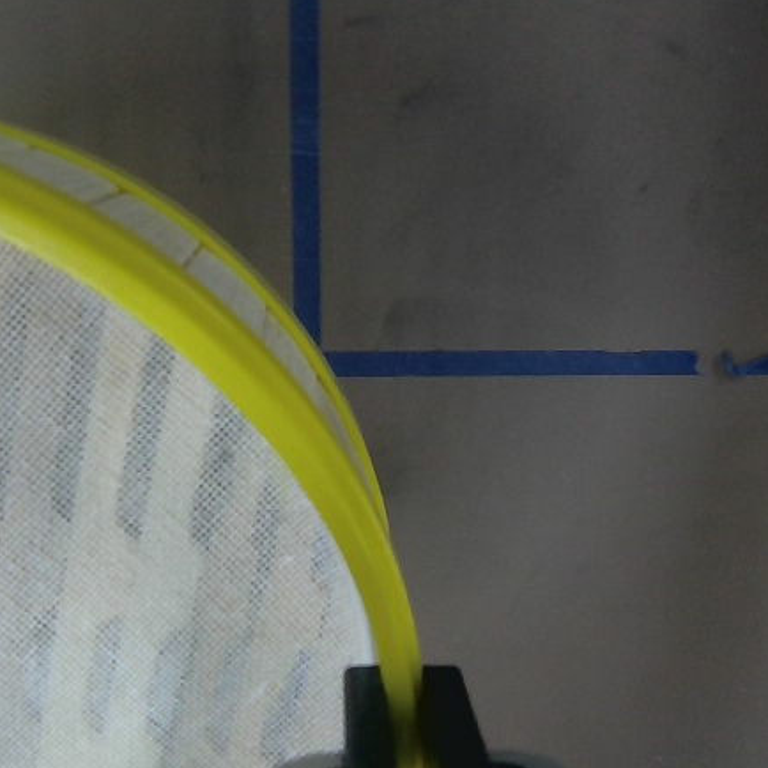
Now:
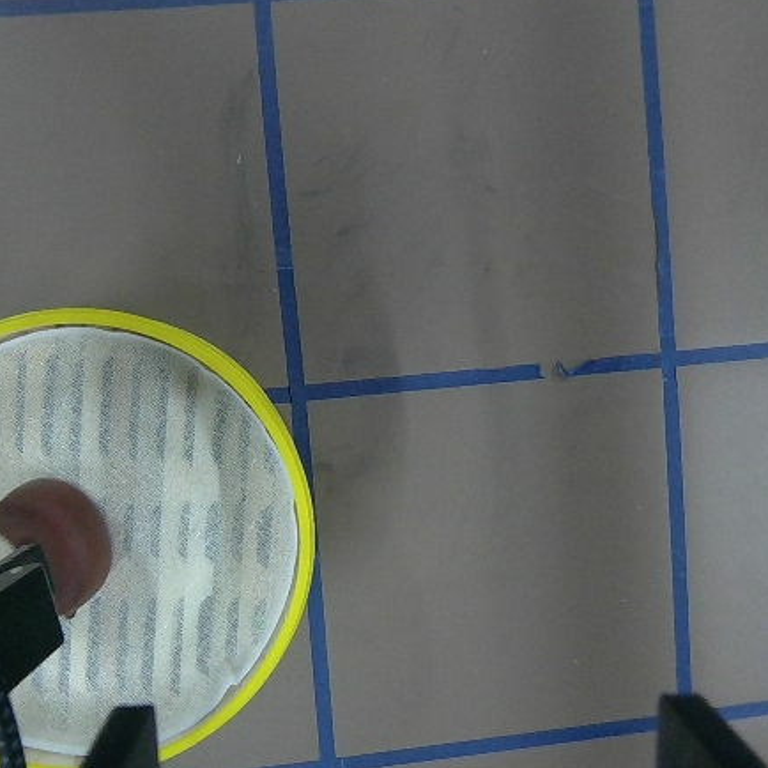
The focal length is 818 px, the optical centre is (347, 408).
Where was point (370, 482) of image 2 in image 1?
[406, 505]
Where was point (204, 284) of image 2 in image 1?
[165, 168]
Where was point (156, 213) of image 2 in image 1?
[86, 30]
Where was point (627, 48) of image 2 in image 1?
out of view
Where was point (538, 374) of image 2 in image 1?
[692, 367]
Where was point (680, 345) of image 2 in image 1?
out of view
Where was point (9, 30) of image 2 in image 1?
out of view
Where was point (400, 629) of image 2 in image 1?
hidden
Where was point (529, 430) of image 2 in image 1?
[660, 451]
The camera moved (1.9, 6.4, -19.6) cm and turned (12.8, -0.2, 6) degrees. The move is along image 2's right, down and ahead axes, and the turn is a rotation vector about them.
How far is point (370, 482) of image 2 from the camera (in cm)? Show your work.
In image 1: (406, 505)
Lens distortion: small
Without the rotation = (406, 505) rotated by (-12.8, 0.2, -6) degrees = (432, 691)
Disparity in y = 691 - 482 = 209 px
Pixels from centre = 691 - 408 = 283 px
Depth = (focal length * move down - pixels from centre * move ahead) / disparity = (818 * 6.4 - 283 * (-19.6)) / 209 = (5235.2 - (-5546.8)) / 209 = 10782 / 209 = 51.6 cm
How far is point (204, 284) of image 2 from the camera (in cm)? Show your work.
In image 1: (165, 168)
Lens distortion: small
Without the rotation = (165, 168) rotated by (-12.8, 0.2, -6) degrees = (161, 376)
Disparity in y = 376 - 284 = 92 px
Pixels from centre = 376 - 408 = -32 px
Depth = (focal length * move down - pixels from centre * move ahead) / disparity = (818 * 6.4 - (-32) * (-19.6)) / 92 = (5235.2 - 627.2) / 92 = 4608 / 92 = 50.1 cm
